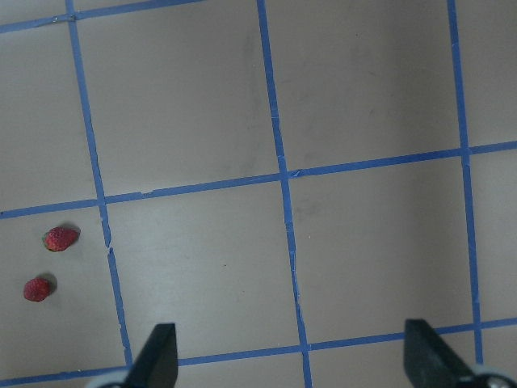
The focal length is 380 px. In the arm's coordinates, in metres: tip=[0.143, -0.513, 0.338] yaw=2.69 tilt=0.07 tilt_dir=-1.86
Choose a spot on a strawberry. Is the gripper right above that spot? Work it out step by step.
Strawberry: at (60, 238)
Where the gripper would land: (274, 229)
Error right in the image ≈ -0.275 m
Error up in the image ≈ -0.001 m
Image right, in the arm's axes = (cos(yaw), sin(yaw)) = (cos(2.69), sin(2.69)) = (-0.900, 0.436)
Image up, in the arm's axes = (-sin(yaw), cos(yaw)) = (-0.436, -0.900)
Move = error right × image right + error up × image up = -0.275 × (-0.900, 0.436) + (-0.001) × (-0.436, -0.900) = (0.248, -0.119) m
New position = tip + move = (0.143, -0.513) + (0.248, -0.119) = (0.391, -0.632) m
Distance to move = √(0.248² + (-0.119)²) = 0.275 m
Lined up (within 0.02 m)? 0.275 ≥ 0.02, so no
